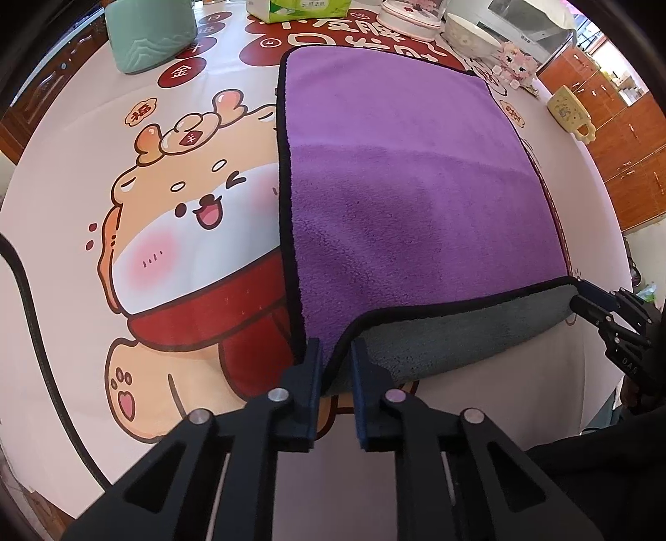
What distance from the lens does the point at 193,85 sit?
0.165 meters

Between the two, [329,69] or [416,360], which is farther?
[329,69]

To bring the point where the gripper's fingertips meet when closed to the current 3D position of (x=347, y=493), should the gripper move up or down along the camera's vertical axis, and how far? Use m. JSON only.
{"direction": "down", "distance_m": 0.104}

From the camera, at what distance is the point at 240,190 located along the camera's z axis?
152 millimetres

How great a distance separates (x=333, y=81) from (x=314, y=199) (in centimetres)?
13.7

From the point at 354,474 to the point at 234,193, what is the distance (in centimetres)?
19.7

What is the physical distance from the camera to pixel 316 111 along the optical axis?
17.1cm

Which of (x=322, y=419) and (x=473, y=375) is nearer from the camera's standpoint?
(x=322, y=419)

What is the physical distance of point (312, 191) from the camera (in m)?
0.155

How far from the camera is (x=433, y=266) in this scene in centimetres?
16.0

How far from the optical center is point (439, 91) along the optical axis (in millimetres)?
210

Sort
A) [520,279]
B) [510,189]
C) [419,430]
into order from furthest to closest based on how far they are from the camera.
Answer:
1. [510,189]
2. [520,279]
3. [419,430]

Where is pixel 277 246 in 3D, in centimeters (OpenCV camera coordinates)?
(-3.2, -2.1, 14.9)

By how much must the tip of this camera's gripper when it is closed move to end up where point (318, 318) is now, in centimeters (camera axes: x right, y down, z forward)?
(-0.7, -1.5, 0.9)

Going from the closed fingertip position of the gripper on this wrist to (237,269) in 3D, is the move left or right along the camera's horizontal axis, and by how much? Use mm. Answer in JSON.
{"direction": "left", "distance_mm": 55}

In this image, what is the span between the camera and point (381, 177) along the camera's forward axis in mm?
167

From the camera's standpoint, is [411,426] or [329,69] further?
[329,69]

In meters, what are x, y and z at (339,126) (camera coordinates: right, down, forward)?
(0.006, -0.119, 0.171)

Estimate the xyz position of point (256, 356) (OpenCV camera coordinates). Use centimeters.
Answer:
(-4.2, 4.2, 13.5)

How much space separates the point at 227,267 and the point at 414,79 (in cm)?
27.2

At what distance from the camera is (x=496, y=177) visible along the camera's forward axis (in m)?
0.195

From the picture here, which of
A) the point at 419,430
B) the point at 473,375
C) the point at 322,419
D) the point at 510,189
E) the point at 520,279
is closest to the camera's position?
the point at 419,430

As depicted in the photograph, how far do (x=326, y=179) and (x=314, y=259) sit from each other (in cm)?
5.6

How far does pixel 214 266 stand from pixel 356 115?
0.159 m

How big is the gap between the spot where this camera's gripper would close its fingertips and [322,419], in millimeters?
46

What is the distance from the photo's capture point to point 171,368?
0.406 ft

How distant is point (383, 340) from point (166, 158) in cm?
19.8
